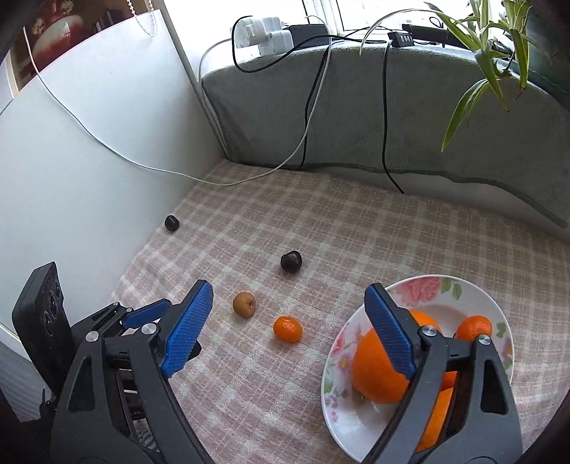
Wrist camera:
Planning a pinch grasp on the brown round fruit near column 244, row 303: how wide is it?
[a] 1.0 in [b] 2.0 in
a

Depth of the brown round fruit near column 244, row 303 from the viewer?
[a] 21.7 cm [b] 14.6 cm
a

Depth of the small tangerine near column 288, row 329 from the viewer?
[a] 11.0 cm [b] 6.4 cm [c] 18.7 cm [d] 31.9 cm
c

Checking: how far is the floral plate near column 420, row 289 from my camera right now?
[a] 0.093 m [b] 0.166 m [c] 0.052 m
b

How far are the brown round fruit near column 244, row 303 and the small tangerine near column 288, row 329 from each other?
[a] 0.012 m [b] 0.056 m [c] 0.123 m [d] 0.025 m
b

